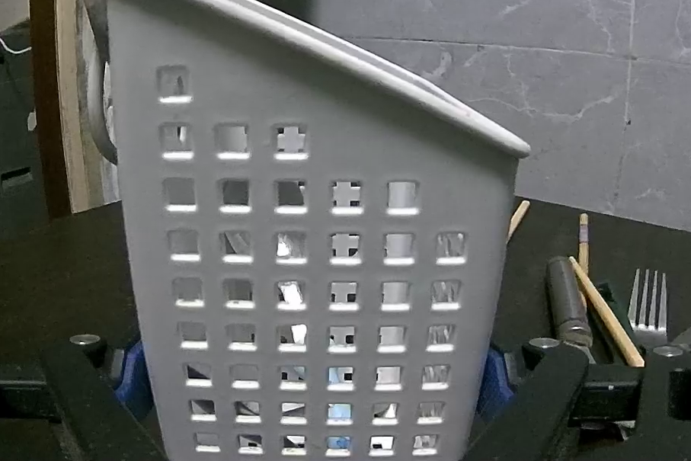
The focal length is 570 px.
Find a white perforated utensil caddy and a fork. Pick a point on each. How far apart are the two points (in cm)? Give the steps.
White perforated utensil caddy: at (315, 209), depth ≈ 9.2 cm
Fork: at (650, 308), depth ≈ 29.1 cm
Gap in the image plane ≈ 21.2 cm
Depth gap = 29.1 − 9.2 = 19.9 cm
Straight-line distance = √(gap in the image plane² + depth gap²) = √(21.2² + 19.9²) = 29.1 cm
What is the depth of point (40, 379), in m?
0.09
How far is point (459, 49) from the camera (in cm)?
54.0
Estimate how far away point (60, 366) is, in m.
0.09
